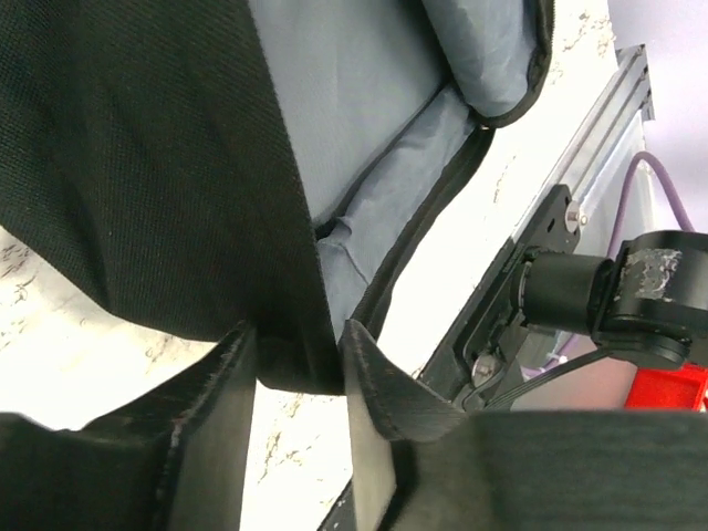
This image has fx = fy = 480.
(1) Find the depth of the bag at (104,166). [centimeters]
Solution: 12.3 cm.
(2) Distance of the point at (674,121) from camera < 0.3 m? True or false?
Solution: False.
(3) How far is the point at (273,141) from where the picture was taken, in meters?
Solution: 0.099 m.
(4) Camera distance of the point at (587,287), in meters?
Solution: 0.358 m.
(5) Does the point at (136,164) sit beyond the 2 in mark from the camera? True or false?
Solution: True.
